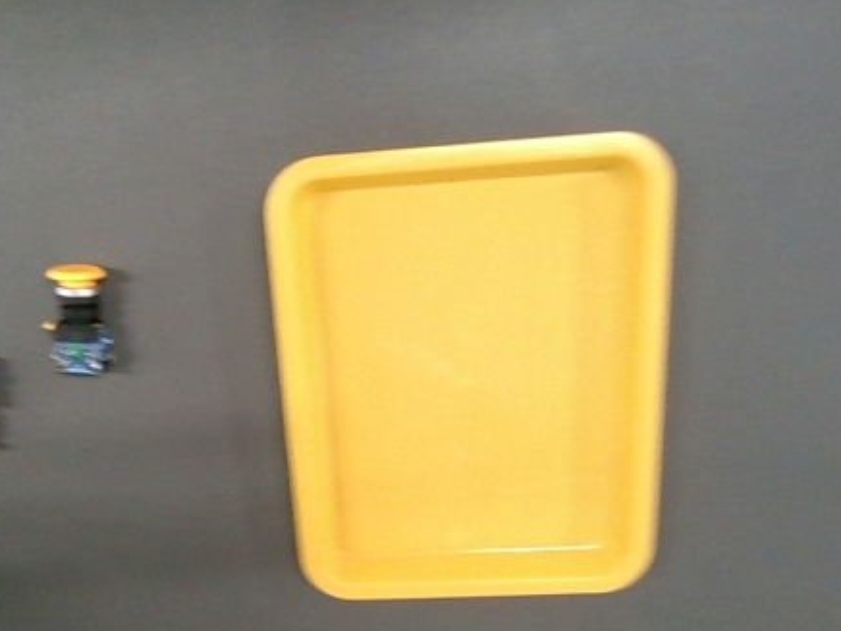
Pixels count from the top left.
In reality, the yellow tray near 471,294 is 27.0cm wide.
